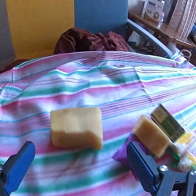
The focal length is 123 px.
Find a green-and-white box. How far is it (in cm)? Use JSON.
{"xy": [167, 123], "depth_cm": 16.7}
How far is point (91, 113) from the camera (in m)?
0.167
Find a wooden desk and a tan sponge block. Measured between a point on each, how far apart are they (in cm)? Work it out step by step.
Wooden desk: at (163, 29), depth ~ 61.0 cm
Tan sponge block: at (77, 127), depth ~ 15.1 cm
Offset in the image plane ~ 84.8 cm
Depth offset = 61.0 - 15.1 = 45.9 cm
Straight-line distance = sqrt(offset in the image plane**2 + depth offset**2) = sqrt(84.8**2 + 45.9**2) = 96.4 cm
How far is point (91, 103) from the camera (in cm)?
23.3
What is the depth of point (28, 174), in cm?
15.8
